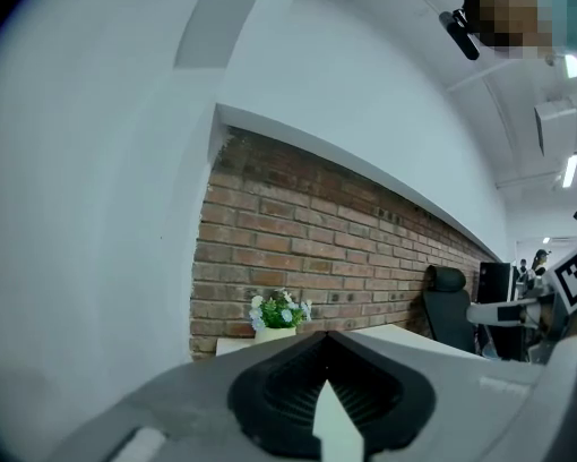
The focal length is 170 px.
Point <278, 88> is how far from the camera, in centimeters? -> 44.9 centimeters.
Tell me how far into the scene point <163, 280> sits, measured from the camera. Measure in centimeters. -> 32.9 centimeters.
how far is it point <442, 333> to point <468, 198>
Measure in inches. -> 43.6 inches.
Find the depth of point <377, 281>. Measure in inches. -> 27.3 inches.
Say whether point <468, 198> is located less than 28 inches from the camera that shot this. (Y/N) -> N.
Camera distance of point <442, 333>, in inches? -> 22.8 inches.
